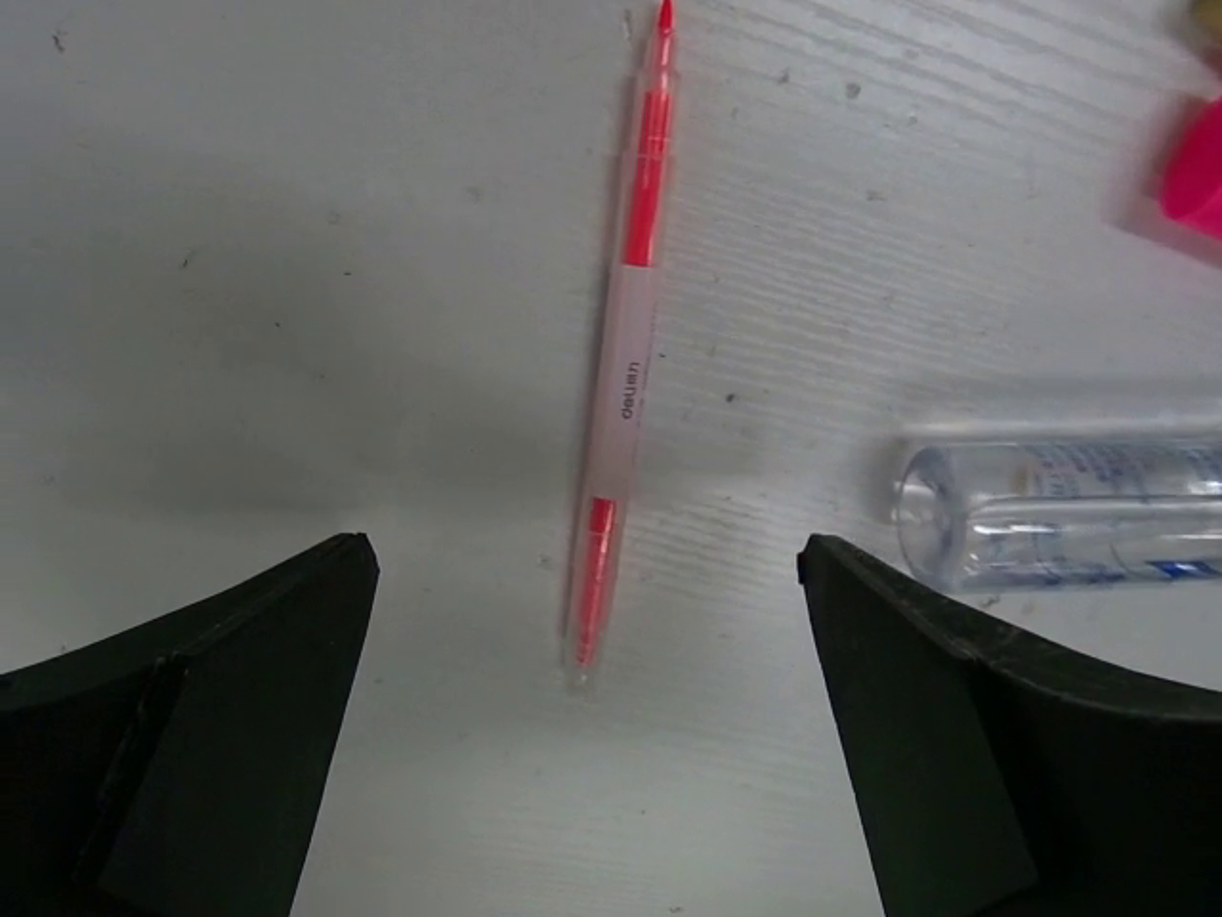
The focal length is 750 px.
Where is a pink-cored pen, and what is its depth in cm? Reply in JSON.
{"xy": [625, 354], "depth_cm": 15.3}
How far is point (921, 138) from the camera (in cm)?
14.3
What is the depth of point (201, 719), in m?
0.087
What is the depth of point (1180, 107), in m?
0.144
